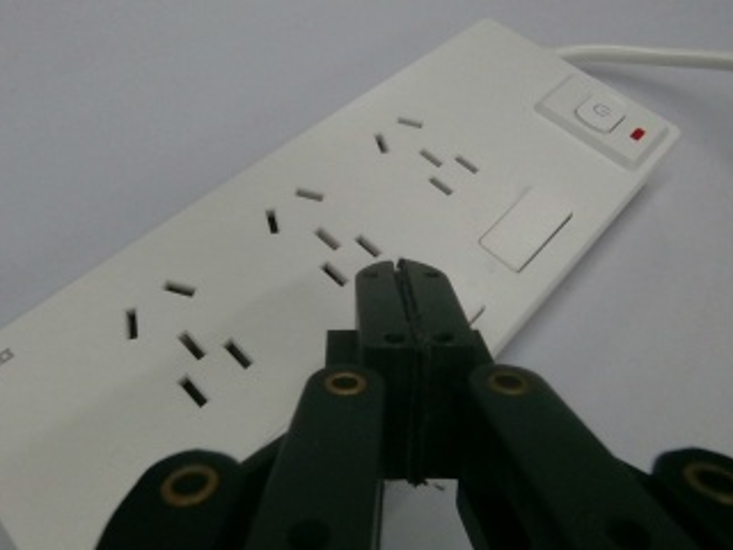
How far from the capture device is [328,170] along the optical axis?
145mm

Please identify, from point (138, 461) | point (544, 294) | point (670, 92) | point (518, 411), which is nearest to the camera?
point (518, 411)

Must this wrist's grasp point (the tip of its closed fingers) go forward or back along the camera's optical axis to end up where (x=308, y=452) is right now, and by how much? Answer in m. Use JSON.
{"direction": "back", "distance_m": 0.055}

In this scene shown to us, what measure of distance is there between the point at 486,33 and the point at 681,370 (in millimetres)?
134

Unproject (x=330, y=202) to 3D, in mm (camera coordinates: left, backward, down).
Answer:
(10, -139, -20)

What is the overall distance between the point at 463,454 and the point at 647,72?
0.725 ft

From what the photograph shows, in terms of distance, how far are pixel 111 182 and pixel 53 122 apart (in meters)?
0.038

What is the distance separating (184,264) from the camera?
124 mm

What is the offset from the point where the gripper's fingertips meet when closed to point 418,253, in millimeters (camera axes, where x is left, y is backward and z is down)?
(-9, -20, -13)

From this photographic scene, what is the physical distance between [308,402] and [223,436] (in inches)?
1.78

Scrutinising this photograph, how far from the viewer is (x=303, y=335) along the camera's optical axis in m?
0.118

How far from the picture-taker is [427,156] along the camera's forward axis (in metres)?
0.152

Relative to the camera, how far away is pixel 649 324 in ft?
0.522

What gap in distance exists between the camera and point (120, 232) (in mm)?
155

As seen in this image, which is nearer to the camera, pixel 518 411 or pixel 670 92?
pixel 518 411

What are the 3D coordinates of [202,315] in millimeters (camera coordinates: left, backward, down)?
(39, -118, 10)

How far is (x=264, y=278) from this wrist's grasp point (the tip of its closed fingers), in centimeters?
3.3

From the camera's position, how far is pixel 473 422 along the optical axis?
0.072 meters

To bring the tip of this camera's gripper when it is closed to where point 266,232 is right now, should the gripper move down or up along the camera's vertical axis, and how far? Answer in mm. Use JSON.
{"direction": "up", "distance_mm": 19}

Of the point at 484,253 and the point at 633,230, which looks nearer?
the point at 484,253

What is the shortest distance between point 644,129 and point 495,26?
0.067 metres

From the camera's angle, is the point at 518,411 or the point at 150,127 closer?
the point at 518,411

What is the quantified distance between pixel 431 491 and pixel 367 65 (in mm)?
168

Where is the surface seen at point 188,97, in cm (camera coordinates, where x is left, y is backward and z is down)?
(6.9, -18.9, -6.9)

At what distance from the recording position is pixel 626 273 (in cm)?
16.8

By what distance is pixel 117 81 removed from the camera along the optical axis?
190 mm

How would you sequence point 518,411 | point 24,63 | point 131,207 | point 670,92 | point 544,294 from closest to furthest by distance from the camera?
point 518,411 < point 544,294 < point 131,207 < point 24,63 < point 670,92
